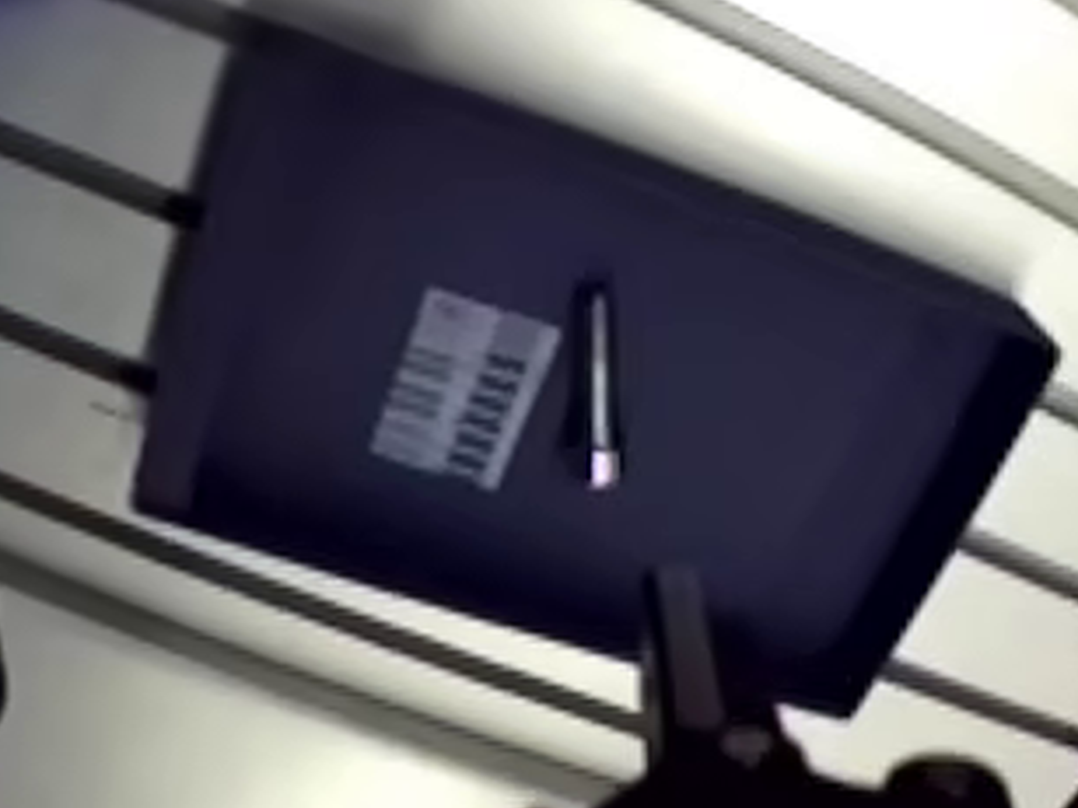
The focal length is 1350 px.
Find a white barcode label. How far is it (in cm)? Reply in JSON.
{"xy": [477, 355], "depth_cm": 34.5}
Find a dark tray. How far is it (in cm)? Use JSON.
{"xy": [827, 369], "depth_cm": 34.9}
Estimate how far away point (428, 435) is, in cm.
35.5
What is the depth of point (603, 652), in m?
0.367
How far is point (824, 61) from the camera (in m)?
0.326
